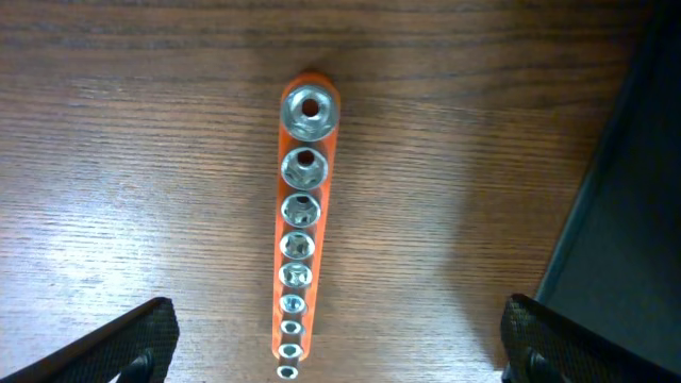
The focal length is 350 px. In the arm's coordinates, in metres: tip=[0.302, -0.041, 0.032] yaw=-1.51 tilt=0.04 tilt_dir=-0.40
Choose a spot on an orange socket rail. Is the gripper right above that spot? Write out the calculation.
Orange socket rail: pixel (301, 230)
Going straight down, the gripper lands at: (338, 230)
Gap right in the picture ~ -0.011 m
Gap up in the picture ~ 0.013 m
Picture right, in the arm's axes = (cos(yaw), sin(yaw)) = (cos(-1.51), sin(-1.51)) = (0.061, -0.998)
Picture up, in the arm's axes = (-sin(yaw), cos(yaw)) = (0.998, 0.061)
Move = gap right * picture right + gap up * picture up = -0.011 * (0.061, -0.998) + 0.013 * (0.998, 0.061) = (0.012, 0.012) m
New position = tip + move = (0.302, -0.041) + (0.012, 0.012) = (0.314, -0.029) m
Length of the move = sqrt(0.012**2 + 0.012**2) = 0.017 m
Lined up (within 0.02 m)? 0.017 < 0.02, so yes
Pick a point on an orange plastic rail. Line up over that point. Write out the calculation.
Orange plastic rail: pixel (327, 192)
Going straight down, the gripper lands at: (338, 230)
Gap right in the picture ~ -0.004 m
Gap up in the picture ~ 0.023 m
Picture right, in the arm's axes = (cos(yaw), sin(yaw)) = (cos(-1.51), sin(-1.51)) = (0.061, -0.998)
Picture up, in the arm's axes = (-sin(yaw), cos(yaw)) = (0.998, 0.061)
Move = gap right * picture right + gap up * picture up = -0.004 * (0.061, -0.998) + 0.023 * (0.998, 0.061) = (0.023, 0.005) m
New position = tip + move = (0.302, -0.041) + (0.023, 0.005) = (0.325, -0.036) m
Length of the move = sqrt(0.023**2 + 0.005**2) = 0.024 m
Lined up already (within 0.02 m)? 0.024 >= 0.02, so no
